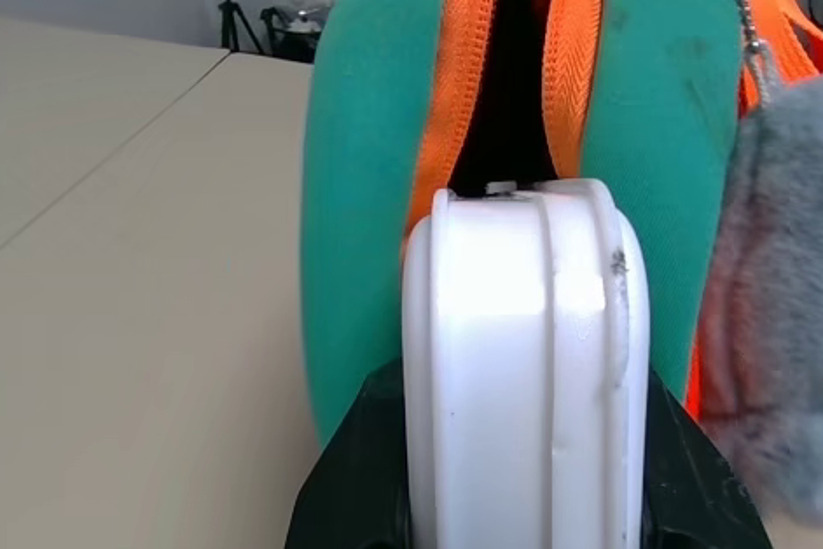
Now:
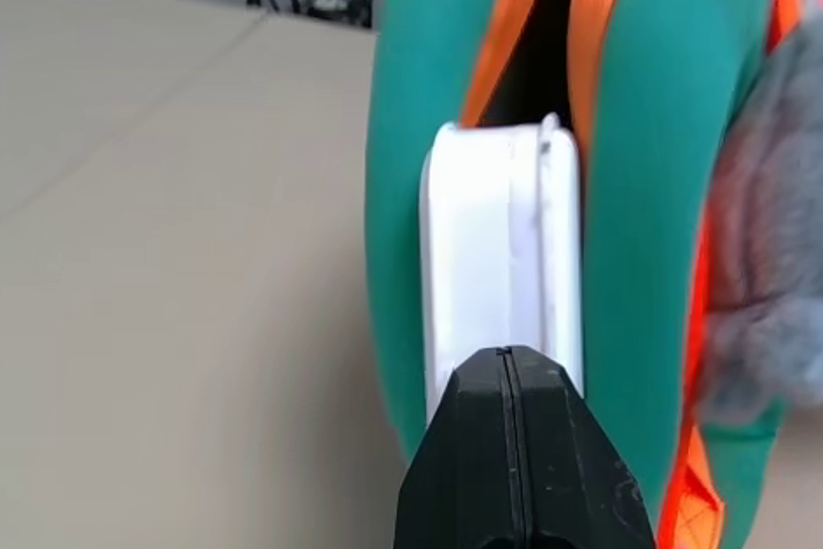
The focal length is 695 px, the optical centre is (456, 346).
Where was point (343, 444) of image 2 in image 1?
hidden
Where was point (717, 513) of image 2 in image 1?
out of view
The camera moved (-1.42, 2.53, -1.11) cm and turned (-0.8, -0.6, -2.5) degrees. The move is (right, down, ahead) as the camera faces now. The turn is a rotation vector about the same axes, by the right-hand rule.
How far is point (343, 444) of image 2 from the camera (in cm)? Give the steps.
Same point in image 1: hidden, so can't triangulate
Depth ≈ 32.4 cm
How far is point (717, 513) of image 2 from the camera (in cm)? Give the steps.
Same point in image 1: out of view, so can't triangulate
Depth ≈ 23.8 cm
